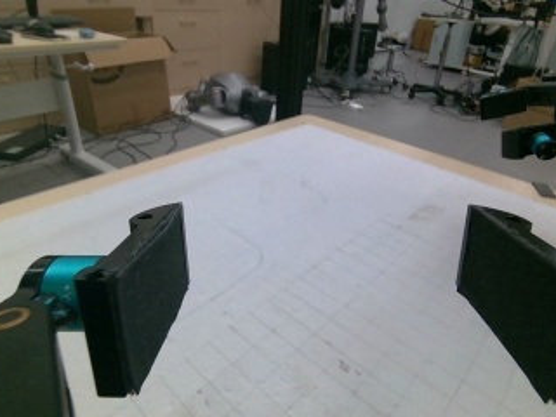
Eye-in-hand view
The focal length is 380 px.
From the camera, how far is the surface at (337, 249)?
367 millimetres
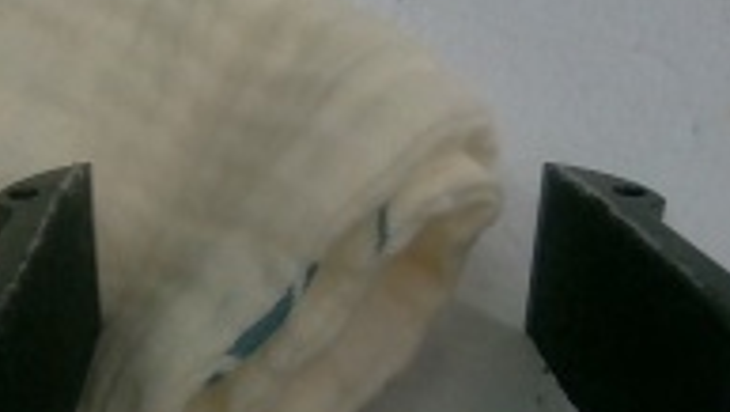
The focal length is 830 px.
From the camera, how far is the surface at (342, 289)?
81 millimetres
